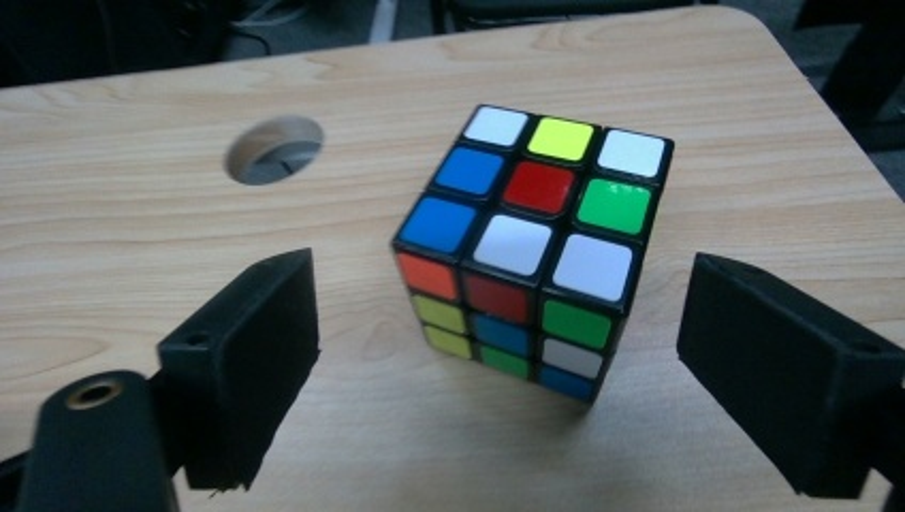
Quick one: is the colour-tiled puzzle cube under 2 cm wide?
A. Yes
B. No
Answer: B. No
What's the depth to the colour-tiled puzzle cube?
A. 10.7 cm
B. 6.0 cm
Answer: A. 10.7 cm
